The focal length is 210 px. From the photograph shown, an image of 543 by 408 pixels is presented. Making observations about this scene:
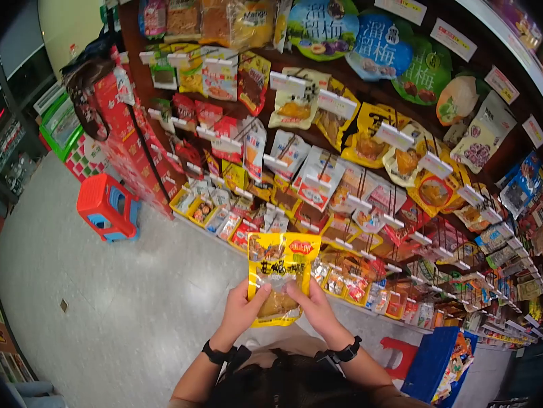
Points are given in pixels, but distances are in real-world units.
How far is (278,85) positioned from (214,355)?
1.946 feet

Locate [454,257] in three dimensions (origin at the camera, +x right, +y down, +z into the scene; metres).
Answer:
(0.953, 0.271, 0.751)

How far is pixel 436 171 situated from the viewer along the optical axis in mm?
370

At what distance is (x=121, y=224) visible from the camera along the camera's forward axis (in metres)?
1.35

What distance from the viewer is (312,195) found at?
891mm

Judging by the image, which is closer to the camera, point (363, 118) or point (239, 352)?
point (239, 352)

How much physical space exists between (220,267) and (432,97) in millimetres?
1639

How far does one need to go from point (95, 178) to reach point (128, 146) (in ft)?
1.94

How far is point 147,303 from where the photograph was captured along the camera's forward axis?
1358 millimetres

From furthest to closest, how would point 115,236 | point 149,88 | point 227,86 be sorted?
point 115,236 > point 149,88 > point 227,86

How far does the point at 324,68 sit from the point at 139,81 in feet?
2.77

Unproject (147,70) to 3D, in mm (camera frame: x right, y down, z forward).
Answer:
(-592, -634, 714)

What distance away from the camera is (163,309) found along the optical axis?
1352 millimetres

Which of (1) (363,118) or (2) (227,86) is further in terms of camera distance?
(2) (227,86)

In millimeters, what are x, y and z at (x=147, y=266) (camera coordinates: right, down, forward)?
(-1063, 524, 1509)

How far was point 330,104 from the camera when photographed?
393 mm

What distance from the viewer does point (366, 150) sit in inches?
23.66

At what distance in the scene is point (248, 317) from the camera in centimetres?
36.5

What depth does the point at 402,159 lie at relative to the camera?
539 millimetres

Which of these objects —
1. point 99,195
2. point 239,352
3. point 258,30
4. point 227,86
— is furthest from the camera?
point 99,195

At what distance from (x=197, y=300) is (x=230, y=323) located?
1.28 metres

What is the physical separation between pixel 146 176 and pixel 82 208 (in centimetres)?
64.6
